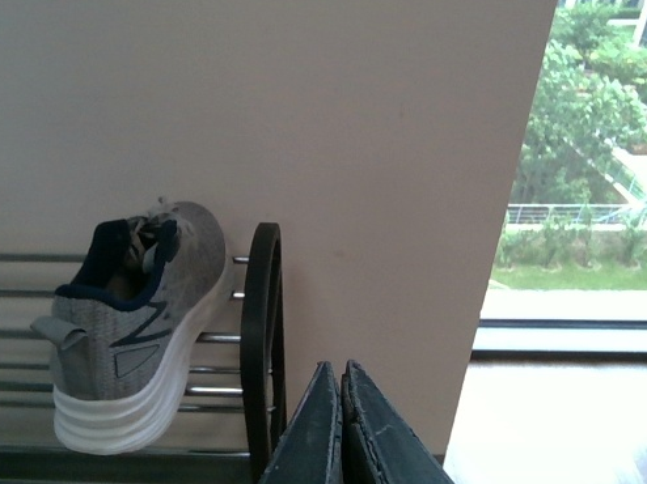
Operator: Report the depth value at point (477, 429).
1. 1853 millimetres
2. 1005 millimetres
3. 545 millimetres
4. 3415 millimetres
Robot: 2
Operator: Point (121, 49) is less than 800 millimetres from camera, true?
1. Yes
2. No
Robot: 1
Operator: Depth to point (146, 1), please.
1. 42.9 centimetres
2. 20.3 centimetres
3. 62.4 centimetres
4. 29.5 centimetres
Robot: 1
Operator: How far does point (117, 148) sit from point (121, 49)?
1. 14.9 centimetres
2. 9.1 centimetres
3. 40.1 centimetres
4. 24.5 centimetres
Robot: 2
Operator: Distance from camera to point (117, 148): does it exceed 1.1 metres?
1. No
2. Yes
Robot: 1
